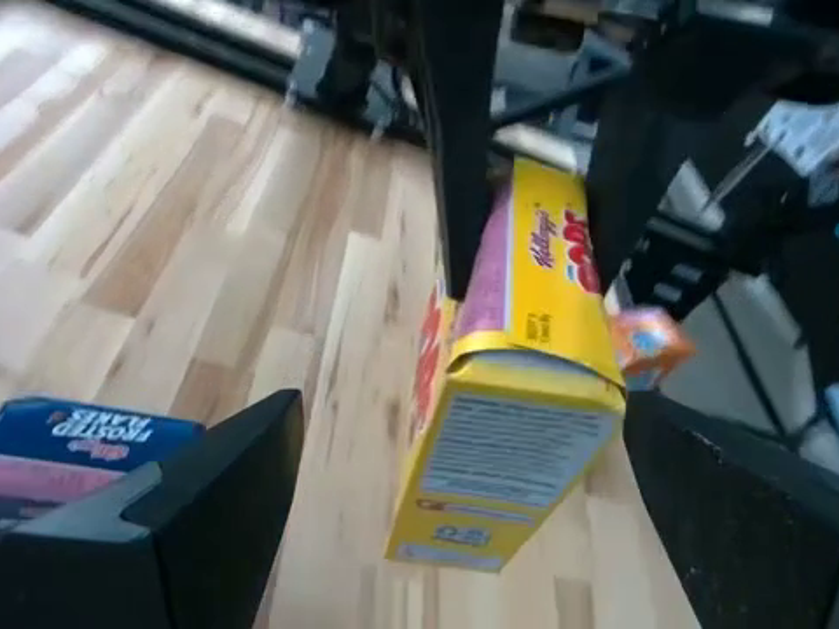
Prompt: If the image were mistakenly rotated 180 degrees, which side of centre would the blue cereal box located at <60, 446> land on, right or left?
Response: right

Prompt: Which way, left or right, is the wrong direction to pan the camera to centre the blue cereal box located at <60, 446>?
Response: right

